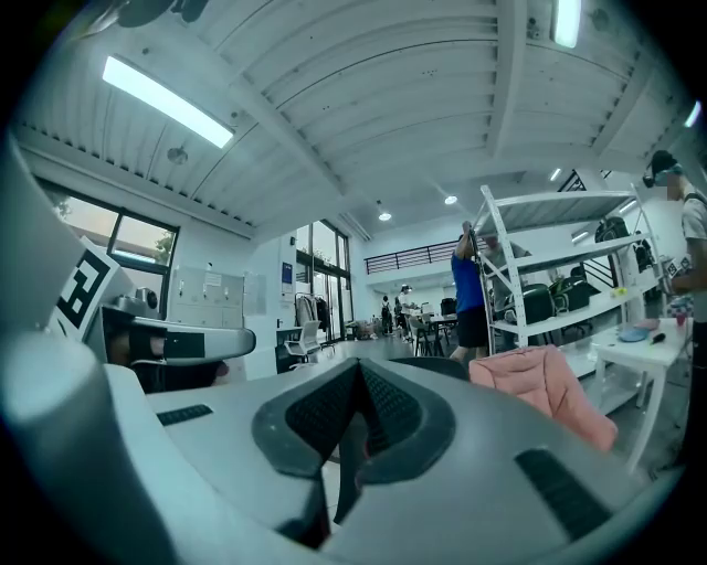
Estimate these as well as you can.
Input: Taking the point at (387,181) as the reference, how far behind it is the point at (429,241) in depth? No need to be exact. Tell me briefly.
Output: Depth difference is 4.2 m.
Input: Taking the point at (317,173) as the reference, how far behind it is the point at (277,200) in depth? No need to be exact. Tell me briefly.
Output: Depth difference is 0.5 m.
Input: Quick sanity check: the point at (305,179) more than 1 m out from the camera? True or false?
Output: True
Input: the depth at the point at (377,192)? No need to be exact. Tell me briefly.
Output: I'd estimate 1.9 m.
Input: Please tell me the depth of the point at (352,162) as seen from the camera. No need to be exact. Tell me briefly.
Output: It's roughly 1.7 m from the lens.
